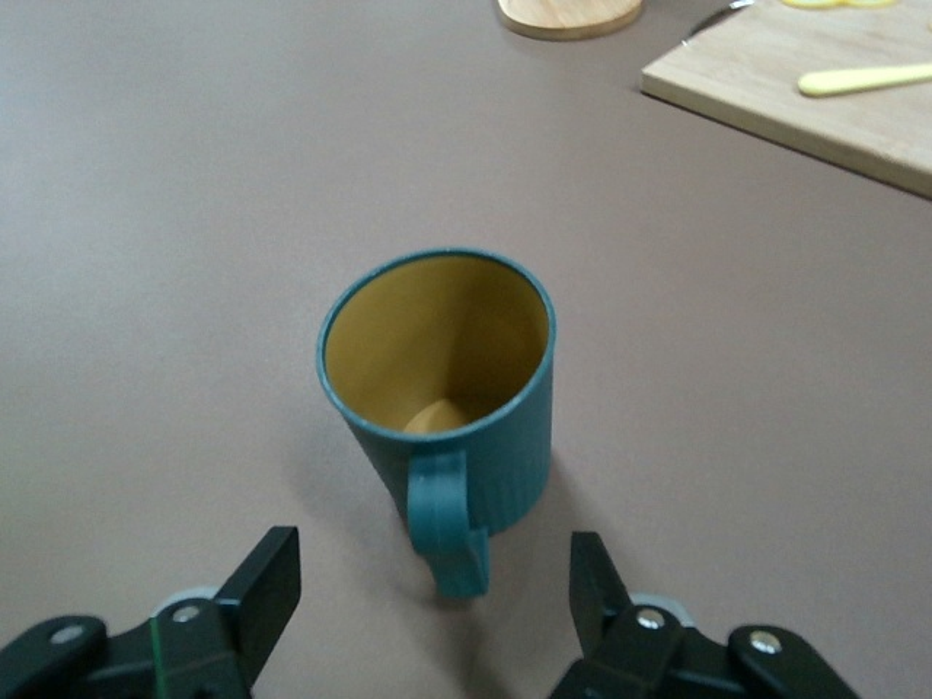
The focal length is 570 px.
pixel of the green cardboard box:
not in view
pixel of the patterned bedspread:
not in view
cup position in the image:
(444,399)
